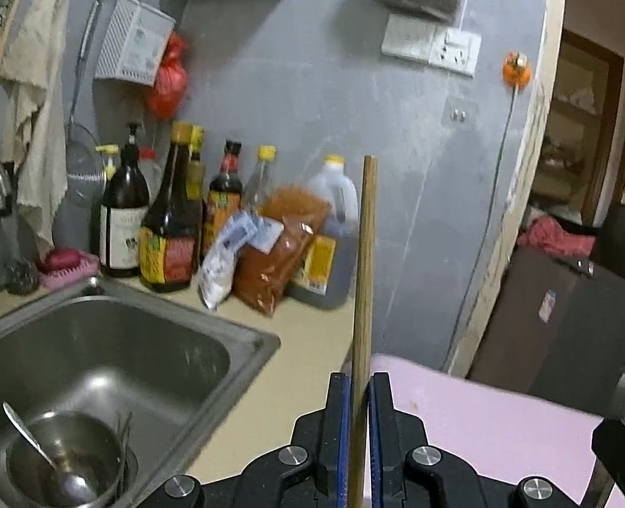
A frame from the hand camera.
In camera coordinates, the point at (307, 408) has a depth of 36.5 centimeters.
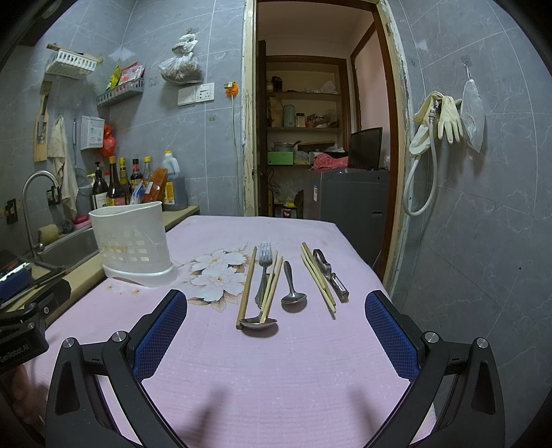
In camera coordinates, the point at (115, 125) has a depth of 78.1 centimeters.
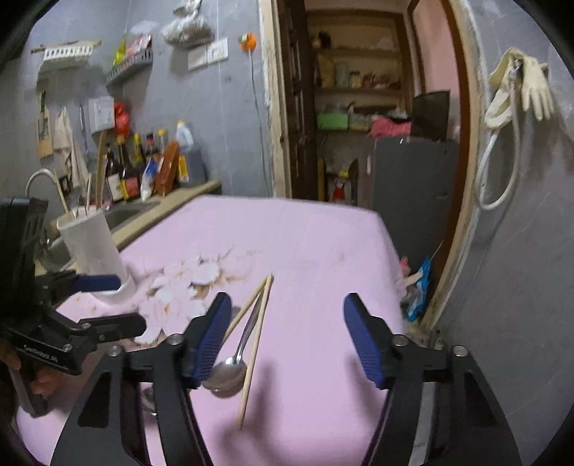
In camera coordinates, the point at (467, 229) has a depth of 61.2 centimeters.
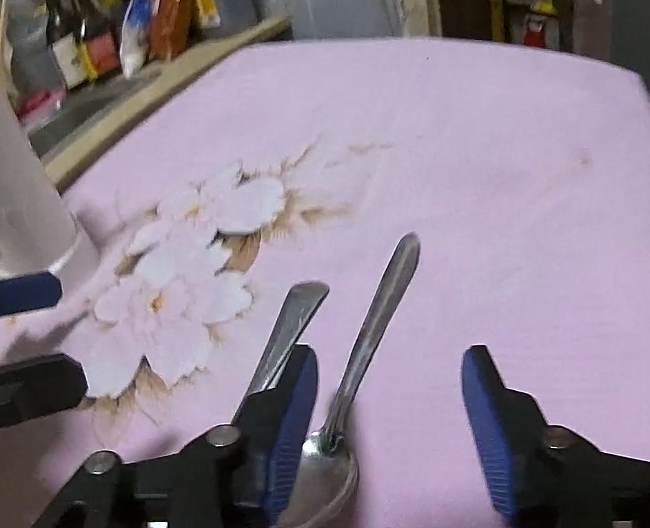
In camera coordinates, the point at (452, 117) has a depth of 26.9 centimeters.
